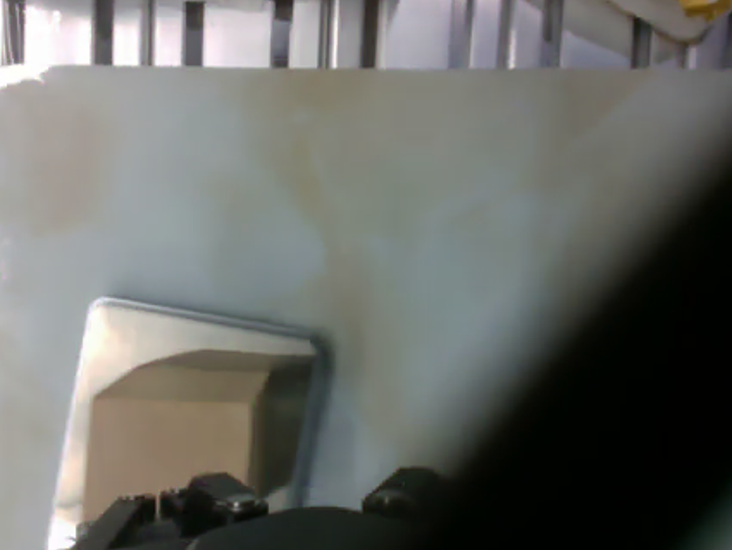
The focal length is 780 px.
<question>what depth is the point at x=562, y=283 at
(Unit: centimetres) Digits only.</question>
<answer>36.0</answer>
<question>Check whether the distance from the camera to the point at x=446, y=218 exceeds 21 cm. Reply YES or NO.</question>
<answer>YES</answer>
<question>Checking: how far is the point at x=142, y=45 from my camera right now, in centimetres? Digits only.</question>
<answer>34.9</answer>
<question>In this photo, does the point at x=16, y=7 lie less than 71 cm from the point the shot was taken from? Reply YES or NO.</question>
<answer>YES</answer>
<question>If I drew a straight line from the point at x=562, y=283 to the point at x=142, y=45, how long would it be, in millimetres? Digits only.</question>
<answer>220</answer>
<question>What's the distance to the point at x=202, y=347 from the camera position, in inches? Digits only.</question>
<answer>13.8</answer>
